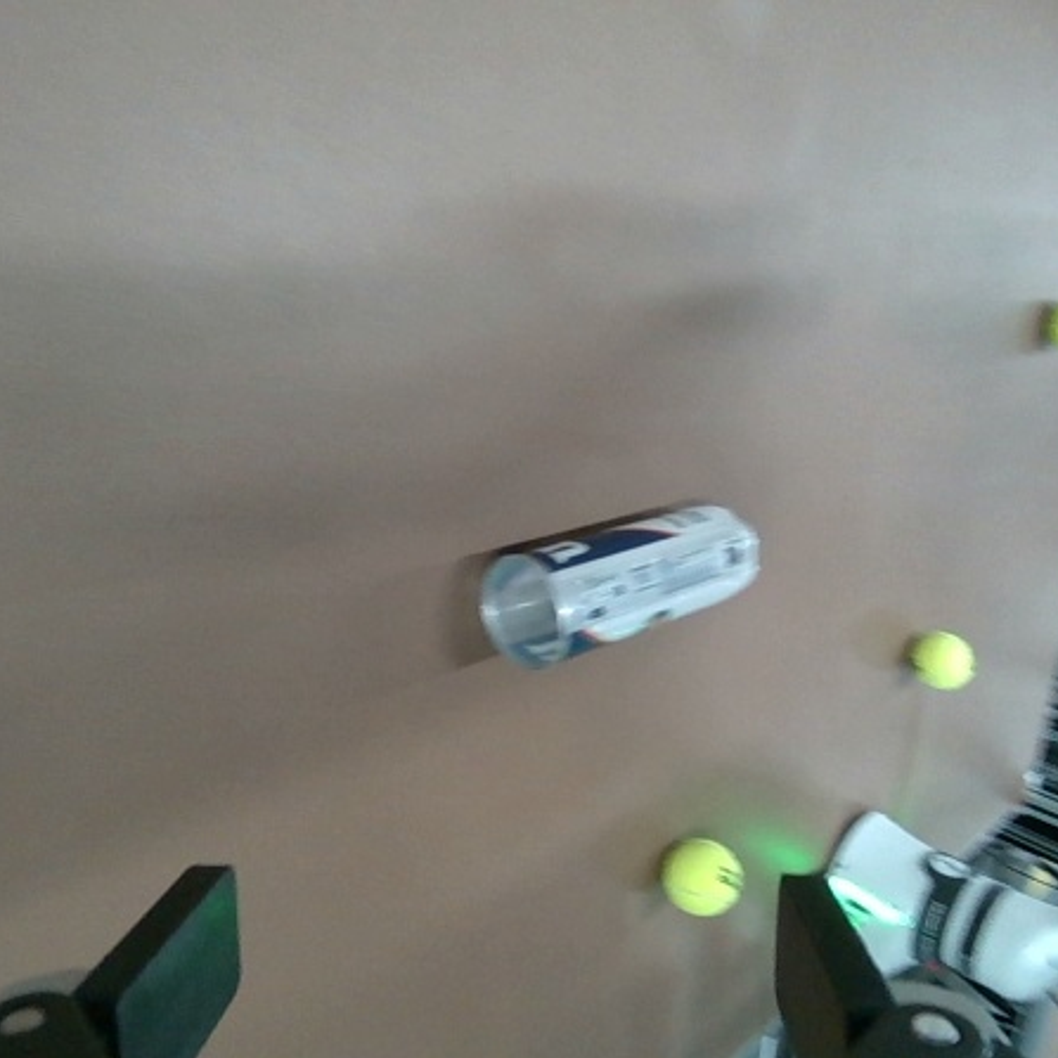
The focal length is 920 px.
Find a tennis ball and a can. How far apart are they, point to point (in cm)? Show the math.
Tennis ball: at (704, 874), depth ~ 80.9 cm
Can: at (566, 597), depth ~ 56.8 cm
Gap in the image plane ~ 27.8 cm
Depth gap = 80.9 - 56.8 = 24.1 cm
Total distance = sqrt(gap in the image plane**2 + depth gap**2) = sqrt(27.8**2 + 24.1**2) = 36.8 cm
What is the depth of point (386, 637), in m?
0.556
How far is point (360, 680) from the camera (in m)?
0.549
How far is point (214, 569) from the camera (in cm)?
46.6
